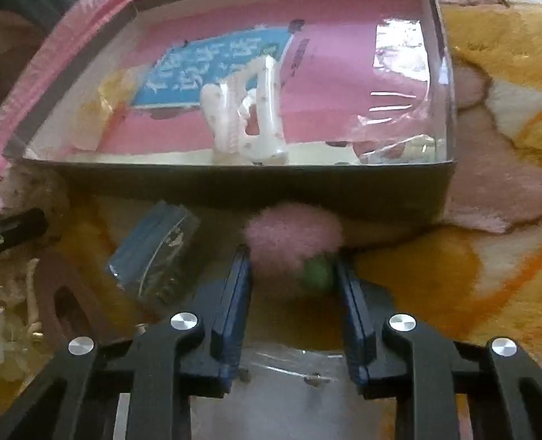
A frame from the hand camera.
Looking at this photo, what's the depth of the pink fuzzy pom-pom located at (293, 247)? around 118 millimeters
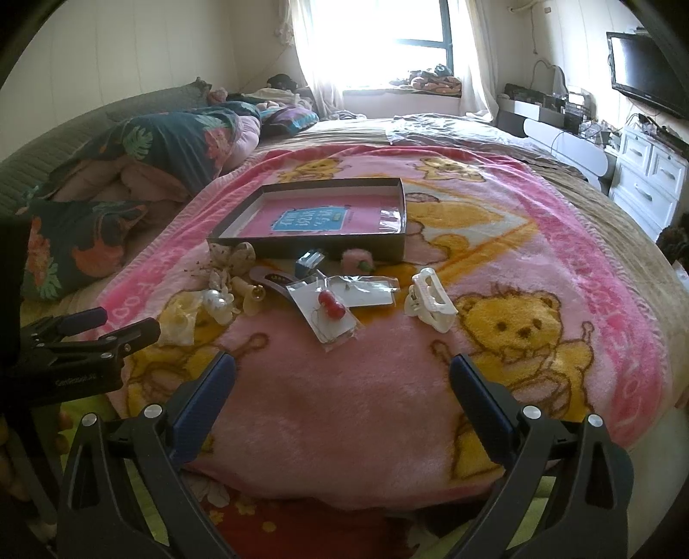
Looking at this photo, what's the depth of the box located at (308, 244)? around 349 millimeters
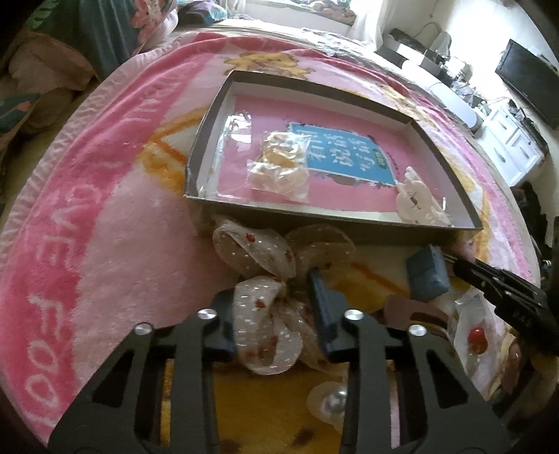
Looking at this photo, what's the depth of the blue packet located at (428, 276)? around 135 millimeters
